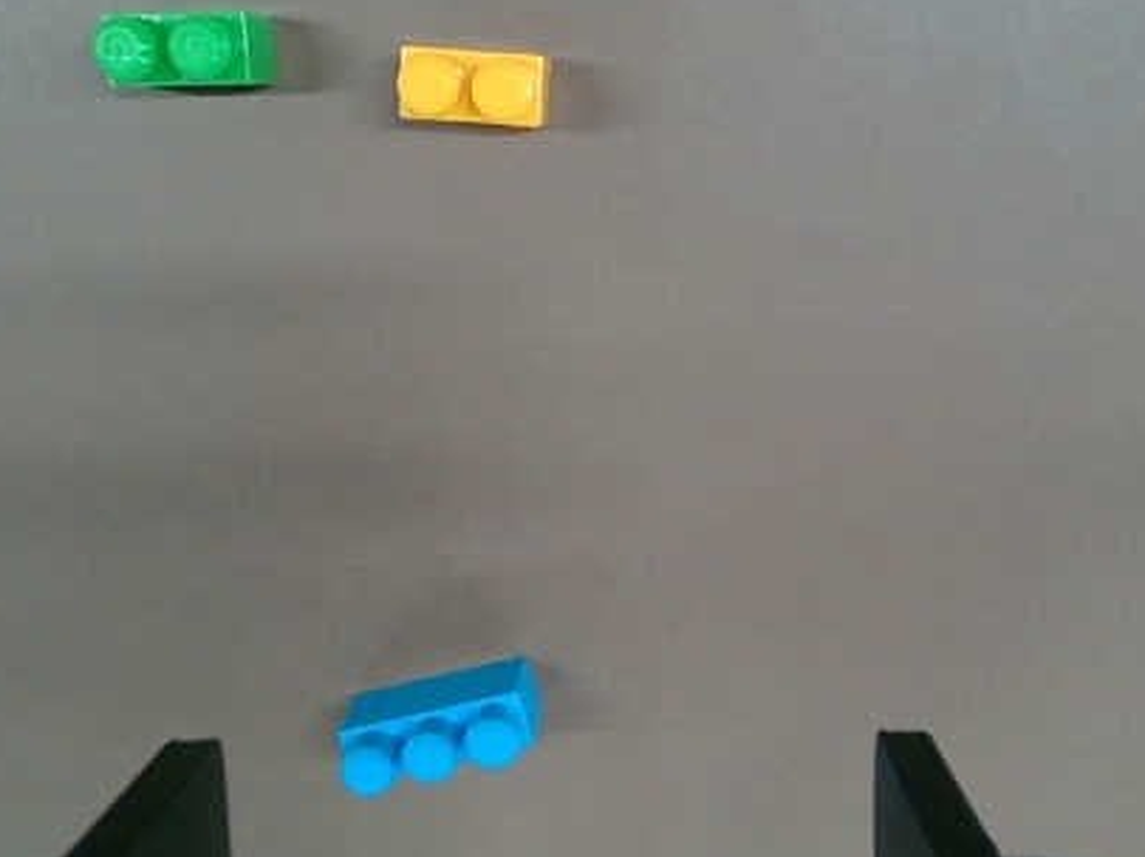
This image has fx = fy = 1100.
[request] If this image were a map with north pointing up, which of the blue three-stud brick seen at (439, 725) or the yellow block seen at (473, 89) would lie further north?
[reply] the yellow block
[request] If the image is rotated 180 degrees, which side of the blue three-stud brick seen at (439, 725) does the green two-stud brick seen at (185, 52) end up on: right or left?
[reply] right
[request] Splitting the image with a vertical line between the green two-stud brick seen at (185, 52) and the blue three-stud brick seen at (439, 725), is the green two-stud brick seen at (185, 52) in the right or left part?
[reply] left
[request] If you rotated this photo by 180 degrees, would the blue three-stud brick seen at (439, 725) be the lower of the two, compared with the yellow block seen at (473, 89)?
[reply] no
